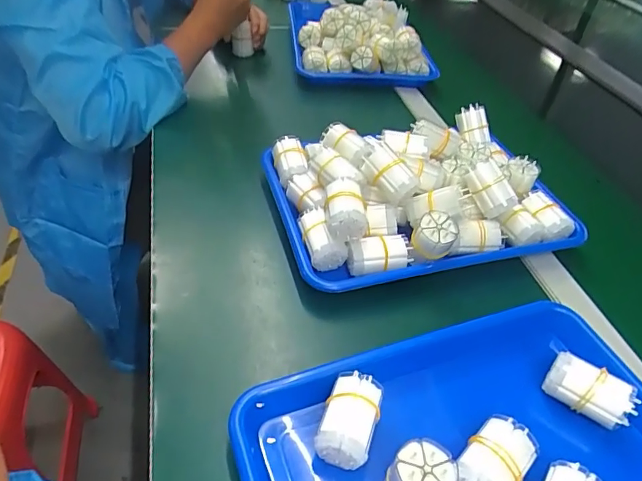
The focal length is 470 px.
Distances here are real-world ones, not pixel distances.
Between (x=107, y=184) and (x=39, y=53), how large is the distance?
265 mm

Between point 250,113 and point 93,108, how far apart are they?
0.913 feet

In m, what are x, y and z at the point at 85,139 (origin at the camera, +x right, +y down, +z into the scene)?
(-0.319, -0.137, 0.641)

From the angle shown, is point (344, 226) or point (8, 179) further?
point (8, 179)

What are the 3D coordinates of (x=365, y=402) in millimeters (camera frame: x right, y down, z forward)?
(33, 119, 348)

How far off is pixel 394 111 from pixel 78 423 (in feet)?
3.216

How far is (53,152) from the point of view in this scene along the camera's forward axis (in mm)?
771

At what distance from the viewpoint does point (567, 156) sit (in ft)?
5.744

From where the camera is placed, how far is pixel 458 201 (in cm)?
47.6

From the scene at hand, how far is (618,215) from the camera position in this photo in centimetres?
184.1

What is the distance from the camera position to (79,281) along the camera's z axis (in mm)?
896

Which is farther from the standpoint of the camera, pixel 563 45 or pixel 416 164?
pixel 563 45

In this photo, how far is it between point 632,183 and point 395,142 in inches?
69.64

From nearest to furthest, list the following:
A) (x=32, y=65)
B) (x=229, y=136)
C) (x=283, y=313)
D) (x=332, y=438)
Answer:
1. (x=332, y=438)
2. (x=283, y=313)
3. (x=32, y=65)
4. (x=229, y=136)

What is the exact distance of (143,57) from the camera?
679 millimetres

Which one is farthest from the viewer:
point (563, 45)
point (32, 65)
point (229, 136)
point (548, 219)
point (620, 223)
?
point (620, 223)

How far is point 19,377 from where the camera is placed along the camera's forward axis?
33.05 inches

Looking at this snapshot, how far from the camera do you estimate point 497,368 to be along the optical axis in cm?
42.3

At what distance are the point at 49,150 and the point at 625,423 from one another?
0.834 metres

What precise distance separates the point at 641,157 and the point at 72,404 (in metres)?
2.081

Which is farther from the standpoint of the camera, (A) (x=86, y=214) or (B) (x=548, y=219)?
(A) (x=86, y=214)

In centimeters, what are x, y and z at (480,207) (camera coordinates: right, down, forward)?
(18.2, -3.7, 54.0)

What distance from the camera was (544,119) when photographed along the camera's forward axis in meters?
1.654
